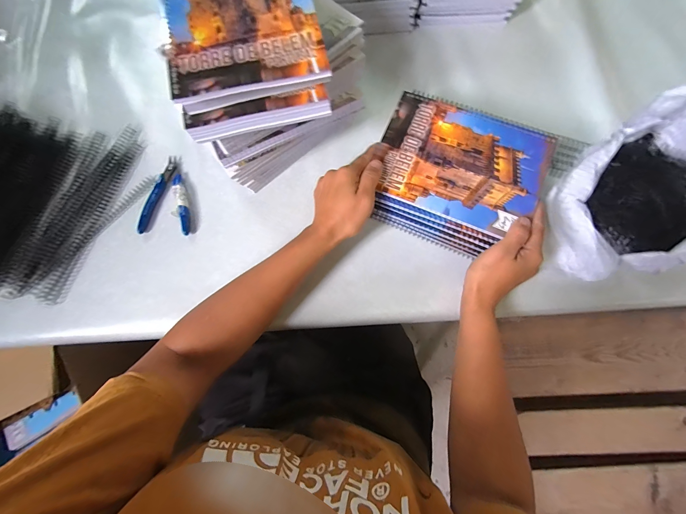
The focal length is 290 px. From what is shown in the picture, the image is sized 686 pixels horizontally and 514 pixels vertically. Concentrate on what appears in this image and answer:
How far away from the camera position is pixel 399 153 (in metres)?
0.35

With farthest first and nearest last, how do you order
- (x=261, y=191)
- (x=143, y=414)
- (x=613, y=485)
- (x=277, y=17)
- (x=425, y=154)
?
(x=613, y=485) > (x=261, y=191) > (x=425, y=154) > (x=277, y=17) > (x=143, y=414)

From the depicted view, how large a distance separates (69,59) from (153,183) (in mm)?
293

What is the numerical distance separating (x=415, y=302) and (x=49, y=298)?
0.47m

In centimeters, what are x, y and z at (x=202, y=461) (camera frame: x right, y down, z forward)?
(-11.8, 17.2, 24.3)

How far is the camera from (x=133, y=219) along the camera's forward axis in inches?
15.81

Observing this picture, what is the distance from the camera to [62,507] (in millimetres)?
171

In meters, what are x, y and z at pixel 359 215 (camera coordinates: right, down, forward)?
(0.018, -0.047, 0.323)

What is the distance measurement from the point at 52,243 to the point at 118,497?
1.179 ft

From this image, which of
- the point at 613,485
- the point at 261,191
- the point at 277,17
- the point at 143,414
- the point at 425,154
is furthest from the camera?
the point at 613,485

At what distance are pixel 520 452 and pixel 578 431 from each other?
0.85 meters

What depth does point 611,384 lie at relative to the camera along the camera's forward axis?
90.9 cm

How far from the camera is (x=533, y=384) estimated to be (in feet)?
3.03

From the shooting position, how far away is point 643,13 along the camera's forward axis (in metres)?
0.49

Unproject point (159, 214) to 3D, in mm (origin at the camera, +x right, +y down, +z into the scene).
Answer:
(-257, -60, 407)

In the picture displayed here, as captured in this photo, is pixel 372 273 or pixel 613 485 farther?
pixel 613 485

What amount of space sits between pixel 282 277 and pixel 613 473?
1189 millimetres

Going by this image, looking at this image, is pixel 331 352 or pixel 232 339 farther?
pixel 331 352

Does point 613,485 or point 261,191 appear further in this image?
point 613,485

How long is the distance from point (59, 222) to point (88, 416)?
317 millimetres

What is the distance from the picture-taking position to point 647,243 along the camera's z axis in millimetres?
357

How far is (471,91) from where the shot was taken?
0.46 m

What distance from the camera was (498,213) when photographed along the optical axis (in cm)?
33.2
